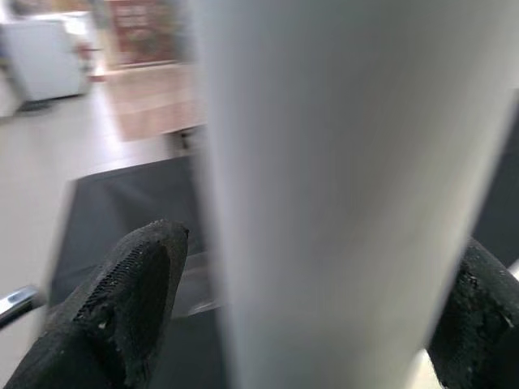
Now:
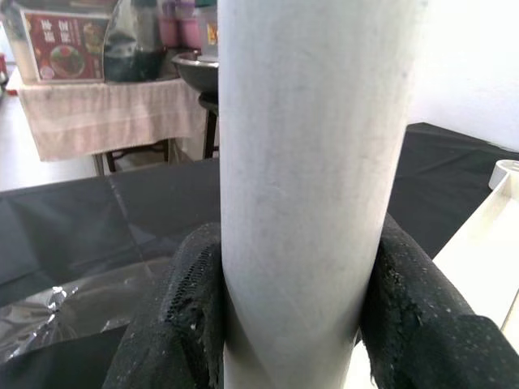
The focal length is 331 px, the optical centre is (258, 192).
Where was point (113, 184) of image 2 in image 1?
[190, 166]
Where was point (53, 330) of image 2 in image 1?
hidden
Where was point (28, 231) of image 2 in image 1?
[120, 212]
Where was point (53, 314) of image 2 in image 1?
hidden
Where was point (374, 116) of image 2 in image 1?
moved
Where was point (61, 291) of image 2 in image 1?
hidden
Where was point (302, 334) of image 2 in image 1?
moved
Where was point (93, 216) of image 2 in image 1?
[174, 199]
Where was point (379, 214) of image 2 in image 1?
on the gripper
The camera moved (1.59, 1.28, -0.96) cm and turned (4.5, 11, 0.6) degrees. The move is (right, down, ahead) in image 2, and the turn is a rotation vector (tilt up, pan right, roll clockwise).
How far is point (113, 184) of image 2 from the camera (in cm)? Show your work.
Same point in image 1: (190, 166)
Lens distortion: small
Corrected for the turn = (190, 166) rotated by (-4.5, -11, -0.6) degrees = (120, 192)
Disparity in y = 192 - 184 = 8 px, too small to triangulate
Depth by eye ≈ 48.0 cm
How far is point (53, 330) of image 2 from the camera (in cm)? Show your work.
Same point in image 1: hidden, so can't triangulate
Depth by eye ≈ 25.9 cm
